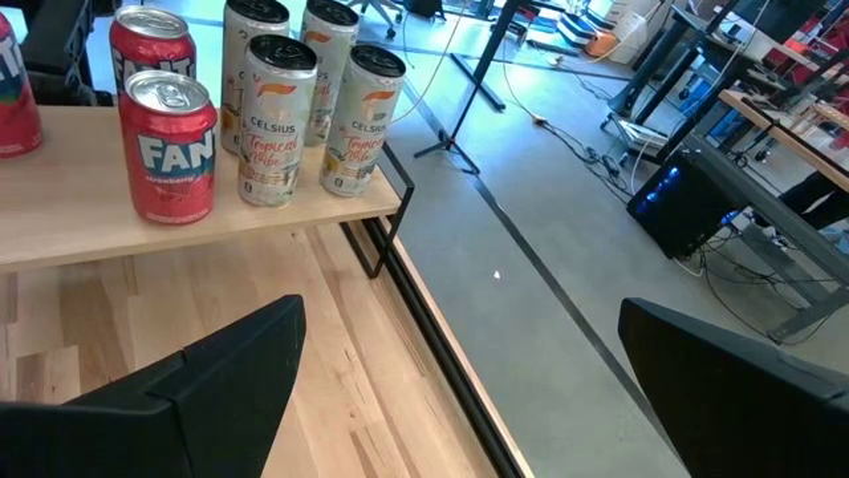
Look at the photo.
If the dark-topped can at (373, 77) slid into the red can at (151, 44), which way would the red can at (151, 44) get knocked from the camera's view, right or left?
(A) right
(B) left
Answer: (B)
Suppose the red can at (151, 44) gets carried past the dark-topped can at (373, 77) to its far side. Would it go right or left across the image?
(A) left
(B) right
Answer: (B)
